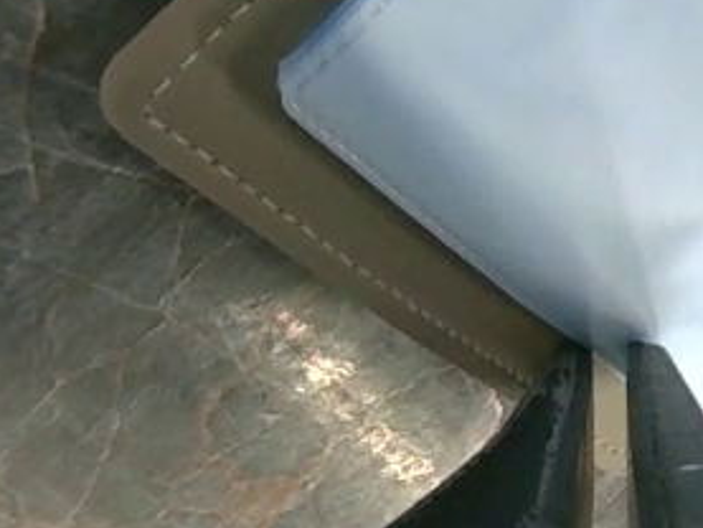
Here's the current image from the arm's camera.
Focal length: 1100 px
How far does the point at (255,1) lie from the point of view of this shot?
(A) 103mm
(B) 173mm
A
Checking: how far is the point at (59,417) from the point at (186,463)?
17mm
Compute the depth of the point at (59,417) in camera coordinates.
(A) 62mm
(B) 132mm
B
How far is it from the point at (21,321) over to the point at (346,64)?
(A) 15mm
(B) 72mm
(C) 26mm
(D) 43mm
D
